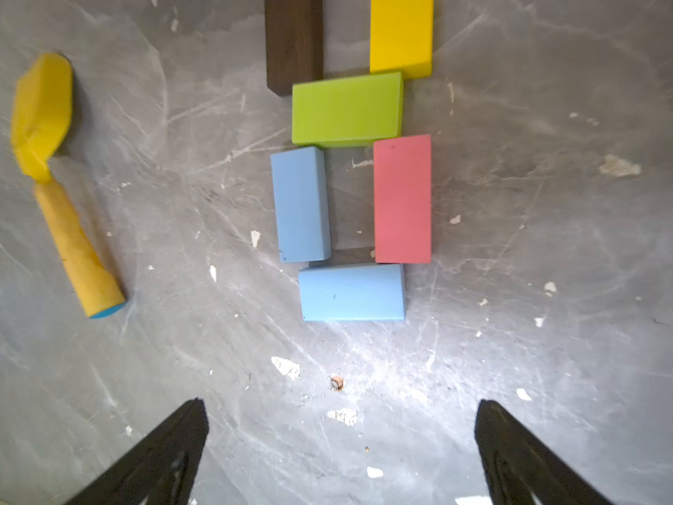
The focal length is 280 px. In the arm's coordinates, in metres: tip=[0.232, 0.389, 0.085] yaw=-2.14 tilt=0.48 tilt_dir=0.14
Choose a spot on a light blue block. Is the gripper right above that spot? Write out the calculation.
Light blue block: pixel (349, 291)
Spot straight below the gripper: (378, 331)
Offset right in the picture ≈ -0.014 m
Offset up in the picture ≈ 0.024 m
Picture right, in the arm's axes = (cos(yaw), sin(yaw)) = (cos(-2.14), sin(-2.14)) = (-0.539, -0.842)
Picture up, in the arm's axes = (-sin(yaw), cos(yaw)) = (0.842, -0.539)
Move = offset right × picture right + offset up × picture up = -0.014 × (-0.539, -0.842) + 0.024 × (0.842, -0.539) = (0.028, -0.001) m
New position = tip + move = (0.232, 0.389) + (0.028, -0.001) = (0.260, 0.388) m
Distance to move = √(0.028² + (-0.001)²) = 0.028 m
Lined up (within 0.02 m)? 0.028 ≥ 0.02, so no
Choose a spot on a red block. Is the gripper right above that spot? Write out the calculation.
Red block: pixel (403, 160)
Spot straight below the gripper: (378, 331)
Offset right in the picture ≈ 0.013 m
Offset up in the picture ≈ 0.089 m
Picture right, in the arm's axes = (cos(yaw), sin(yaw)) = (cos(-2.14), sin(-2.14)) = (-0.539, -0.842)
Picture up, in the arm's axes = (-sin(yaw), cos(yaw)) = (0.842, -0.539)
Move = offset right × picture right + offset up × picture up = 0.013 × (-0.539, -0.842) + 0.089 × (0.842, -0.539) = (0.068, -0.059) m
New position = tip + move = (0.232, 0.389) + (0.068, -0.059) = (0.300, 0.330) m
Distance to move = √(0.068² + (-0.059)²) = 0.090 m
Lined up (within 0.02 m)? 0.090 ≥ 0.02, so no
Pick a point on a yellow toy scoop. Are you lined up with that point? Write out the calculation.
Yellow toy scoop: pixel (41, 114)
Spot straight below the gripper: (378, 331)
Offset right in the picture ≈ -0.236 m
Offset up in the picture ≈ 0.130 m
Picture right, in the arm's axes = (cos(yaw), sin(yaw)) = (cos(-2.14), sin(-2.14)) = (-0.539, -0.842)
Picture up, in the arm's axes = (-sin(yaw), cos(yaw)) = (0.842, -0.539)
Move = offset right × picture right + offset up × picture up = -0.236 × (-0.539, -0.842) + 0.130 × (0.842, -0.539) = (0.237, 0.129) m
New position = tip + move = (0.232, 0.389) + (0.237, 0.129) = (0.469, 0.518) m
Distance to move = √(0.237² + 0.129²) = 0.270 m
Lined up (within 0.02 m)? 0.270 ≥ 0.02, so no
